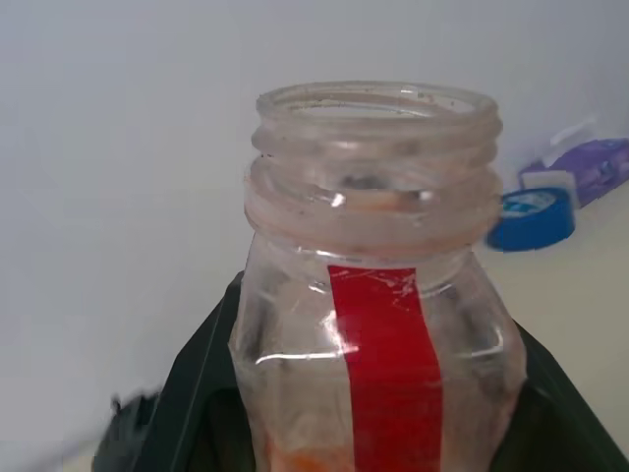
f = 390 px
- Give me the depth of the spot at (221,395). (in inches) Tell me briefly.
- Roughly 2.4 inches.
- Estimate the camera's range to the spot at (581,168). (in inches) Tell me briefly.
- About 21.9 inches from the camera.
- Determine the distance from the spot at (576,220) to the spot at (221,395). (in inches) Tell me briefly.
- About 24.1 inches apart.
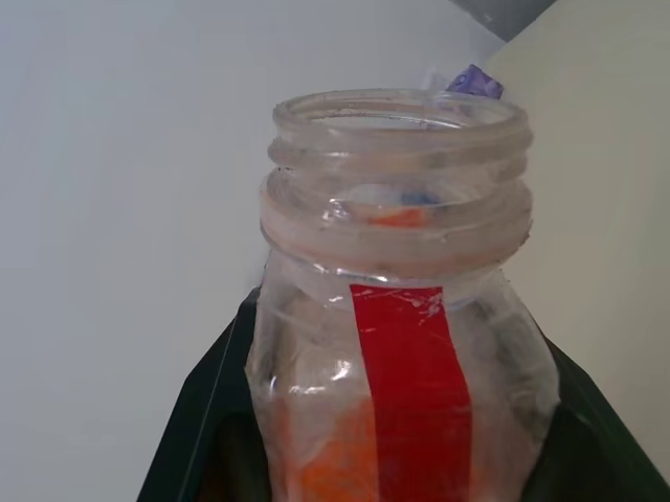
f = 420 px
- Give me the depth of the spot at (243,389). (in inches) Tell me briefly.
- Roughly 2.5 inches.
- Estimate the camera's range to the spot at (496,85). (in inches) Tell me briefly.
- About 22.4 inches from the camera.
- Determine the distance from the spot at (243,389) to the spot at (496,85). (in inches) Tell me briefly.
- About 24.1 inches apart.
